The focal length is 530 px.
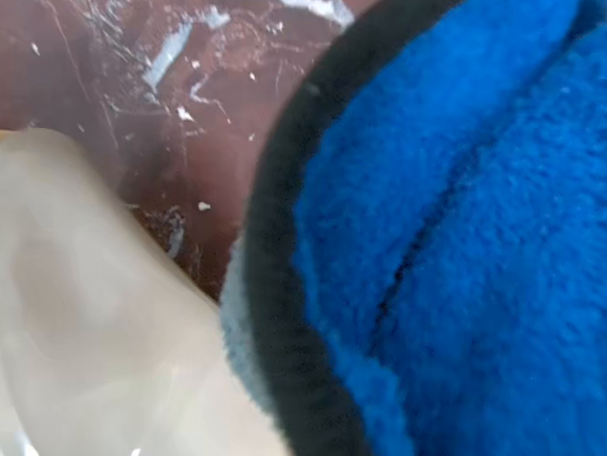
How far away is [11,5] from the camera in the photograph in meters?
0.288

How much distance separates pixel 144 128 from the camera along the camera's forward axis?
26.9 centimetres

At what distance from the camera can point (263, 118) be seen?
0.807 ft

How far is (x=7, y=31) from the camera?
11.43 inches

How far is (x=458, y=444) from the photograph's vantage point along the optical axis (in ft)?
0.266

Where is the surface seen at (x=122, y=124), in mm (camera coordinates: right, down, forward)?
(-82, -47, 273)

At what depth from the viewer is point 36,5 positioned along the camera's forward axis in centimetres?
28.3

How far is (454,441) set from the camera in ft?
0.267

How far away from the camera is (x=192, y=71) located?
0.842 ft

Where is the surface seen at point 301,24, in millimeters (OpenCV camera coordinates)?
(0, -85, 235)

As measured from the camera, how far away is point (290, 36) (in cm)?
23.8

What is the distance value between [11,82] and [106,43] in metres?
0.055

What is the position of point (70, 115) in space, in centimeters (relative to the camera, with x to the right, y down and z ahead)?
(-10.7, -5.2, 28.2)
